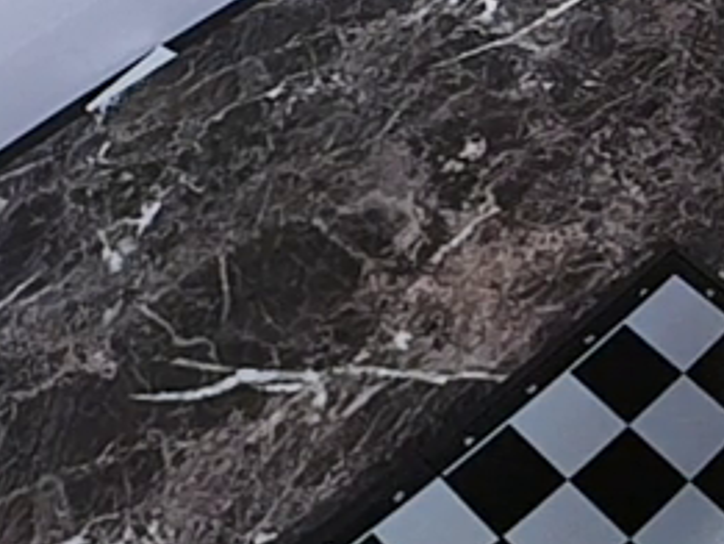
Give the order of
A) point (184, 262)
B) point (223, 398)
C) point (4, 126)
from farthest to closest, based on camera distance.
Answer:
point (4, 126), point (184, 262), point (223, 398)

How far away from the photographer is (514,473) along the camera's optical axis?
13.22 inches

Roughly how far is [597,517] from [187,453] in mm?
161

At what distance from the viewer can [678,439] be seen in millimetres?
335

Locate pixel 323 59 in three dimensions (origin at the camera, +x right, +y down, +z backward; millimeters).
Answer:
(-20, -113, -498)

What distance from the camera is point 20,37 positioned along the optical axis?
476 millimetres

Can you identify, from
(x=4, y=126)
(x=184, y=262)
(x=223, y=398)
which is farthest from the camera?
(x=4, y=126)

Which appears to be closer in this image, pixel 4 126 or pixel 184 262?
pixel 184 262

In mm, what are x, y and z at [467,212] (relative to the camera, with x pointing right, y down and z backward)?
(48, -27, -428)

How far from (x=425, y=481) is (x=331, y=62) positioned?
0.808 feet

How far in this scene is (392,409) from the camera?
1.231ft

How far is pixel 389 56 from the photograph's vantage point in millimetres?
494

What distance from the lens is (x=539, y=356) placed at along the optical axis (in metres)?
0.364

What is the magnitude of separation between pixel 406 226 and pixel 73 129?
0.630ft

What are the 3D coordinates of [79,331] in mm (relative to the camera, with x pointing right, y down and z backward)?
(-126, 27, -412)

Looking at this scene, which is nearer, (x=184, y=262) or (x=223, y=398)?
(x=223, y=398)

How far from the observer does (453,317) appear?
397mm

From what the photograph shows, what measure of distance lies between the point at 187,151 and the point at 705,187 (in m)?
0.253

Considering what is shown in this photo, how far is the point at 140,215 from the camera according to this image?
44.9 centimetres

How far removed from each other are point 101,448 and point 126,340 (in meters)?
0.052

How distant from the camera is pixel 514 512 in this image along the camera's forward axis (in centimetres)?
32.7

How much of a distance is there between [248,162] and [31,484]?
0.612 ft
